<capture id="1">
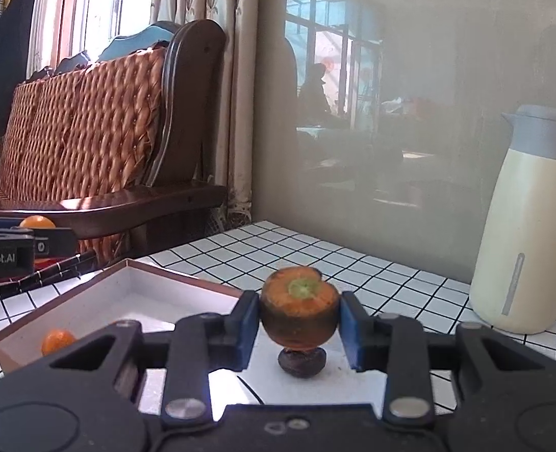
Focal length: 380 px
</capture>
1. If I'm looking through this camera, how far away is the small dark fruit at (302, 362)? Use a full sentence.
The photo places the small dark fruit at (302, 362) at a depth of 32.3 cm.
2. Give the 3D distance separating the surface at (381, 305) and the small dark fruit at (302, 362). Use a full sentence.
As the crow flies, the surface at (381, 305) to the small dark fruit at (302, 362) is 18.1 cm.
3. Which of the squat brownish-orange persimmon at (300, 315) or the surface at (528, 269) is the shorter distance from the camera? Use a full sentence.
Measured from the camera, the closer of the squat brownish-orange persimmon at (300, 315) and the surface at (528, 269) is the squat brownish-orange persimmon at (300, 315).
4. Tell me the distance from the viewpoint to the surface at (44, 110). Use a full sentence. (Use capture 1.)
The estimated depth of the surface at (44, 110) from the camera is 116.5 cm.
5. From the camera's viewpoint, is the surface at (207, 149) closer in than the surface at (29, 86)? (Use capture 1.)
yep
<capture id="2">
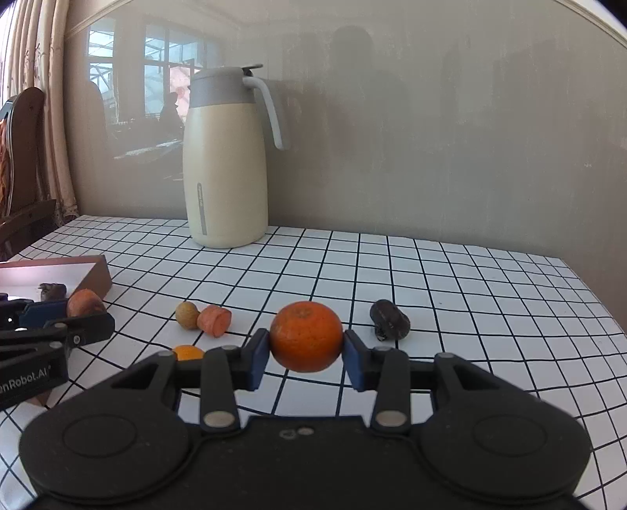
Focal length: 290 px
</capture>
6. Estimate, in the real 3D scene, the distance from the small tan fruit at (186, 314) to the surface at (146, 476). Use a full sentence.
A string stretched from the small tan fruit at (186, 314) to the surface at (146, 476) would measure 24.5 cm.
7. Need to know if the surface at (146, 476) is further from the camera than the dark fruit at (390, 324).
nope
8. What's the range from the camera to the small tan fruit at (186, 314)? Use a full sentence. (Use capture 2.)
The small tan fruit at (186, 314) sits 26.4 cm from the camera.
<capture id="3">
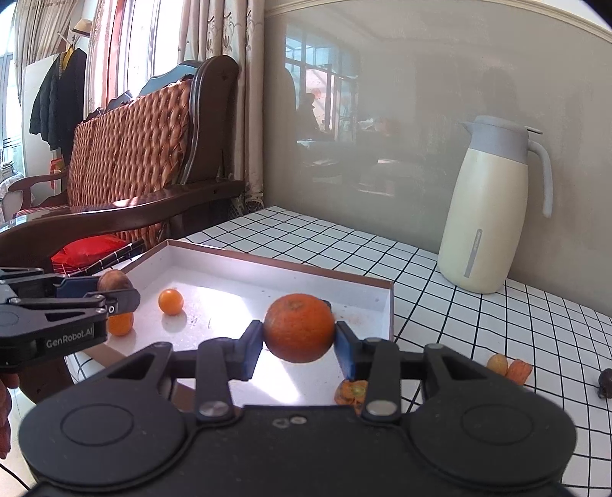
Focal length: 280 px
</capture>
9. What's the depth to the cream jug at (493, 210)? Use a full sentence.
The camera sees the cream jug at (493, 210) at a depth of 33.4 cm.
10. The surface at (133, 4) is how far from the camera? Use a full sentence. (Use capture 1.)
The camera sees the surface at (133, 4) at a depth of 123.1 cm.
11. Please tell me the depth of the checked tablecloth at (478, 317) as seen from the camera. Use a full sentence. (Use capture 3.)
The distance between the lens and the checked tablecloth at (478, 317) is 33.7 cm.
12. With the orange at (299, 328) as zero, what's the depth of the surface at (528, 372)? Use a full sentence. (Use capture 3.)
Taking the orange at (299, 328) as the reference, the surface at (528, 372) is farther away by 8.4 cm.
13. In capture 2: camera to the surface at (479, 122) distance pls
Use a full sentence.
From the lens, the surface at (479, 122) is about 38.0 cm away.
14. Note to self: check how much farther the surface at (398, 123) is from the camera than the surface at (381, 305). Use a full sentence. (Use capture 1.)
The depth of the surface at (398, 123) exceeds that of the surface at (381, 305) by 11.3 cm.
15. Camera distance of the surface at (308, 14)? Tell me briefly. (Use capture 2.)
The surface at (308, 14) sits 35.4 cm from the camera.
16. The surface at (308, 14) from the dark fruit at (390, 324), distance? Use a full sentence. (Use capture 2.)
Taking depth into account, the surface at (308, 14) and the dark fruit at (390, 324) are 48.9 cm apart.
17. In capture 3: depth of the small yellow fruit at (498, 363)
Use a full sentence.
The distance from the camera to the small yellow fruit at (498, 363) comes out to 23.2 cm.
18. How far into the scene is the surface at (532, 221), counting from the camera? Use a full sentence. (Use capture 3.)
The camera is separated from the surface at (532, 221) by 39.5 cm.
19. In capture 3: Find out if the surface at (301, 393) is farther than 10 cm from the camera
yep
